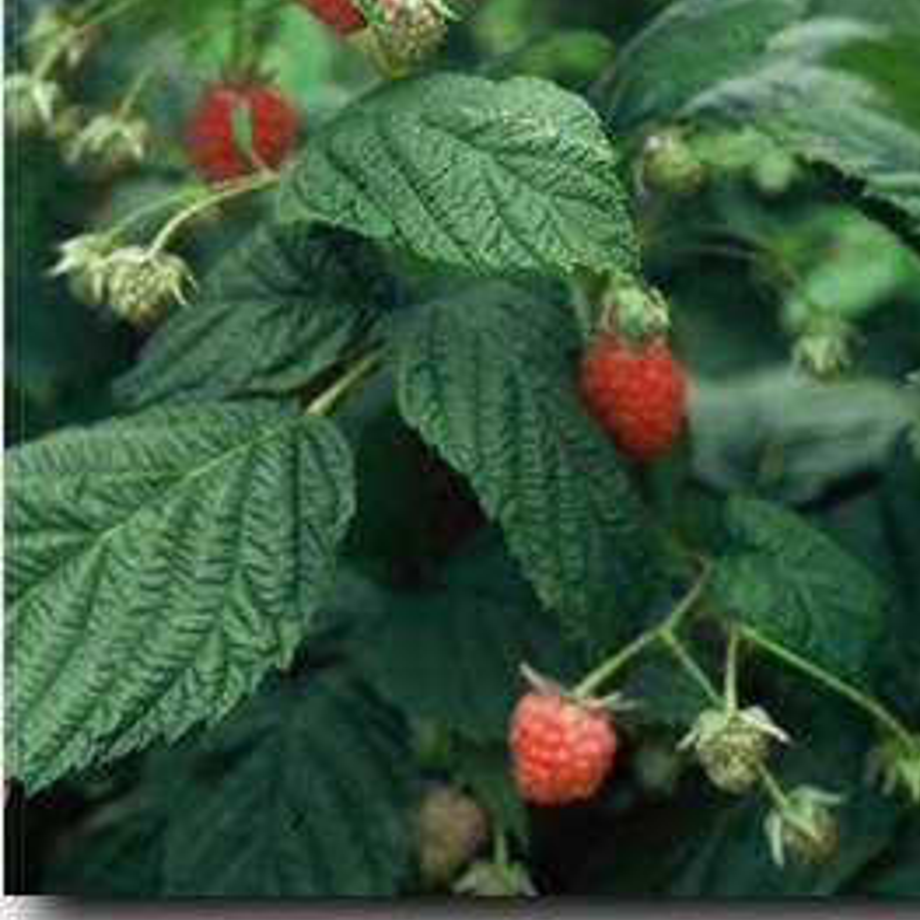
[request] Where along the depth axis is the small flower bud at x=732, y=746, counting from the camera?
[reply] 0.602 m
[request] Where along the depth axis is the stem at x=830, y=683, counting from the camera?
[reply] 0.634 m
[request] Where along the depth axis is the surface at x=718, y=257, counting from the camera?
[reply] 0.692 m
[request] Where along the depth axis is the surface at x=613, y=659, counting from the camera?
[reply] 0.616 m
